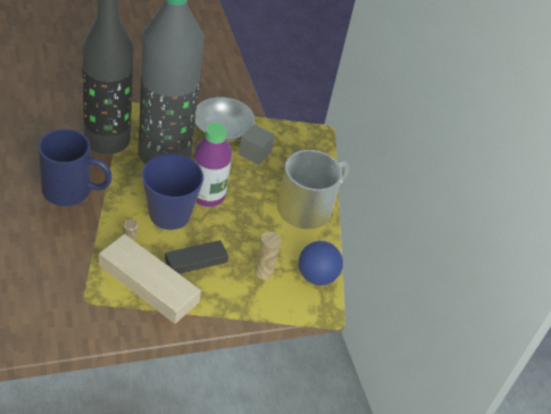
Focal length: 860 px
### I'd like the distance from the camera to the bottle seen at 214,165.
127 centimetres

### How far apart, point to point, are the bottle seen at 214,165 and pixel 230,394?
96 centimetres

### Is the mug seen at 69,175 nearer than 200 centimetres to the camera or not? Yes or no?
Yes

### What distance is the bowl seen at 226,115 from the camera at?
148 centimetres

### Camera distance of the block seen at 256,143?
140 centimetres

